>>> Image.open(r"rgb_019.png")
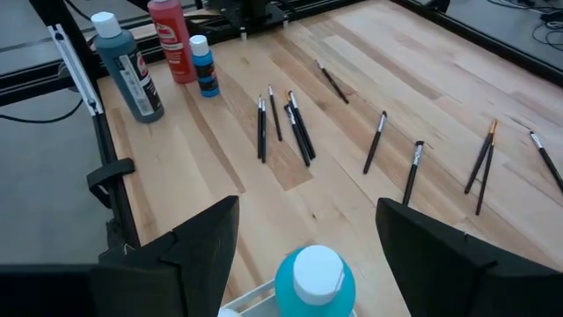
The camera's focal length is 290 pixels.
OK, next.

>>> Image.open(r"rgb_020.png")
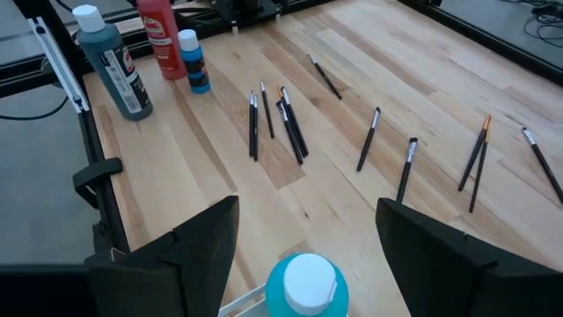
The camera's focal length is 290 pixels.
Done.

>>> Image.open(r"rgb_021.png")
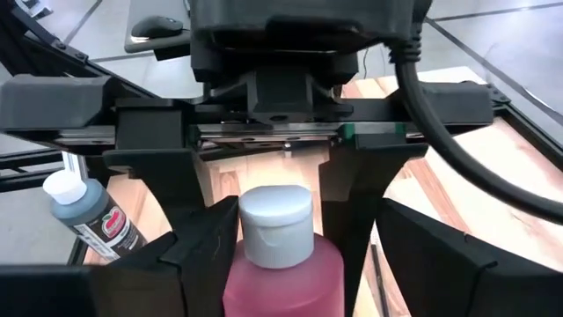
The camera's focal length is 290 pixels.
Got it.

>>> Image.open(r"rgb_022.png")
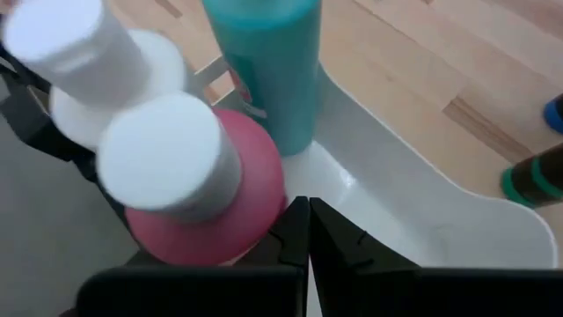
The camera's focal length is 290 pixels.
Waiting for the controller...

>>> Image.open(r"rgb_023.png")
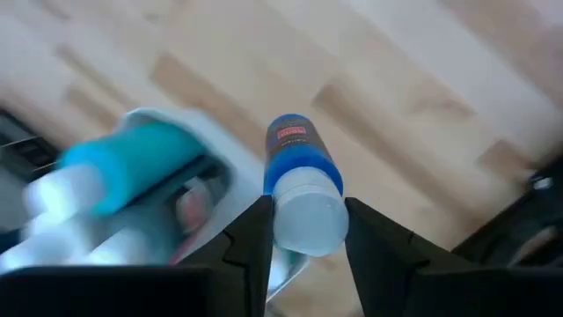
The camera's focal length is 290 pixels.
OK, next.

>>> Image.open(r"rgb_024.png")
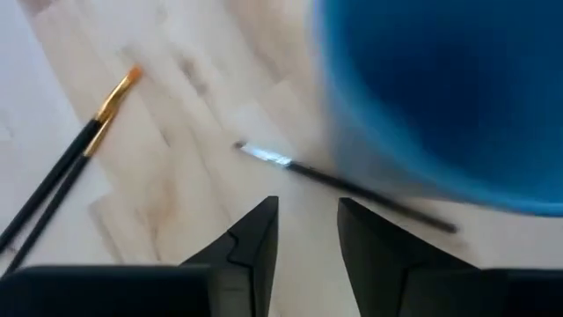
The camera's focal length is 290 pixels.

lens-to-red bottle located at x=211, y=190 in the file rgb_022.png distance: 0.056 meters
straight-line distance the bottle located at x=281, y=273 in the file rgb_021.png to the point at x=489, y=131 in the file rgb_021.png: 0.568 meters
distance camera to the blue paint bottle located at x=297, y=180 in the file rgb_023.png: 0.105 meters
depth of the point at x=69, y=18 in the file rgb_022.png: 0.073 meters
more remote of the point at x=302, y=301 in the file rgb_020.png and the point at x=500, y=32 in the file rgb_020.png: the point at x=500, y=32 in the file rgb_020.png
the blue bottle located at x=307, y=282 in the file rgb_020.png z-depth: 0.145 meters
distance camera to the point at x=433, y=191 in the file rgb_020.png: 0.372 meters
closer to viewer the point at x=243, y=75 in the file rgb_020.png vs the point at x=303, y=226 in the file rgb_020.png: the point at x=303, y=226 in the file rgb_020.png
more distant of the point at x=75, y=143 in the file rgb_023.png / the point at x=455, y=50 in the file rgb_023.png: the point at x=75, y=143 in the file rgb_023.png
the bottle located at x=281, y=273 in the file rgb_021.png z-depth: 0.102 meters
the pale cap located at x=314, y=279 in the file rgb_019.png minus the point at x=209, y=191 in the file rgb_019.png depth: -0.234 meters
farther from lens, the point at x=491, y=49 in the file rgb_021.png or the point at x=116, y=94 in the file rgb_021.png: the point at x=491, y=49 in the file rgb_021.png
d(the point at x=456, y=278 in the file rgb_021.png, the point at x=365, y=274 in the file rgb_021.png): 0.320 meters
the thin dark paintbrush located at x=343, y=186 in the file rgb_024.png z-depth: 0.173 meters
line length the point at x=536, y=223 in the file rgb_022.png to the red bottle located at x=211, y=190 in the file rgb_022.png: 0.150 meters
